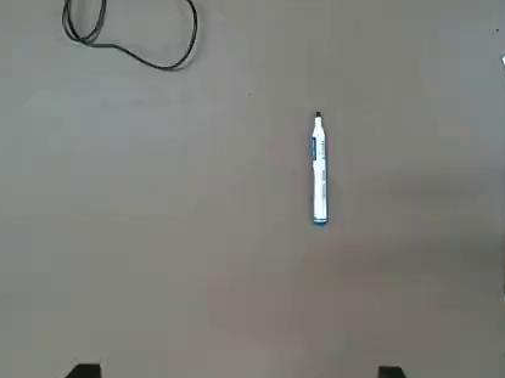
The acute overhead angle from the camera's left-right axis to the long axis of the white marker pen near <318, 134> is 89 deg.
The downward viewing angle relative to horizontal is 83 deg.
